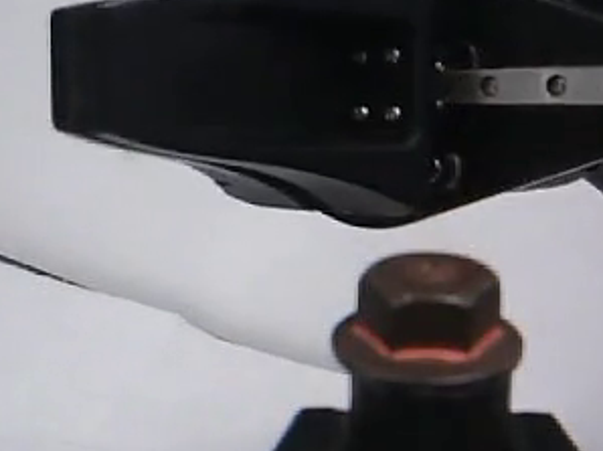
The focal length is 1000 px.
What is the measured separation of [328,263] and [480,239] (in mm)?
114

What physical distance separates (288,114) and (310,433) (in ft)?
0.283

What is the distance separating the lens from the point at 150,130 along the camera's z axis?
169 mm

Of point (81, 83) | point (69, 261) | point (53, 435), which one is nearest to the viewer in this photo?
point (81, 83)

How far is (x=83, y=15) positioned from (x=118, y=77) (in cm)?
1.2

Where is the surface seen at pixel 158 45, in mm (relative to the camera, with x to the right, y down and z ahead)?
(-23, -30, 168)

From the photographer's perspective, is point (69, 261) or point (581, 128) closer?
point (581, 128)

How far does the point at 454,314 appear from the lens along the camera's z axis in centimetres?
9.8

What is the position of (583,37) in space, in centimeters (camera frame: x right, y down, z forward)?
(5.6, -3.7, 19.2)

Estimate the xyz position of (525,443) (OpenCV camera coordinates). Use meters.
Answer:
(0.023, 0.023, 0.103)

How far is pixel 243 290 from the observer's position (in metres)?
0.759

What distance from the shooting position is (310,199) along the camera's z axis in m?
0.209

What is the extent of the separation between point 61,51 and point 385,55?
2.30 inches

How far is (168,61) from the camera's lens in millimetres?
169

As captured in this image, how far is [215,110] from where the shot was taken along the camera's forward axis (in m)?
0.174

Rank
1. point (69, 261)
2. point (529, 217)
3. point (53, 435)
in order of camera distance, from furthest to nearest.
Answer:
1. point (69, 261)
2. point (529, 217)
3. point (53, 435)

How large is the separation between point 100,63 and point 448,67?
7.1cm

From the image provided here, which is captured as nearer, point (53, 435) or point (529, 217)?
point (53, 435)

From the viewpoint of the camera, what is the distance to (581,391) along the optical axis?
713mm

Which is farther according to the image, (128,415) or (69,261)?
(69,261)

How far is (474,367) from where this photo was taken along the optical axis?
9.7 centimetres

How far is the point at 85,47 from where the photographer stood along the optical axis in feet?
0.547

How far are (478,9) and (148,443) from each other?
1.529 ft
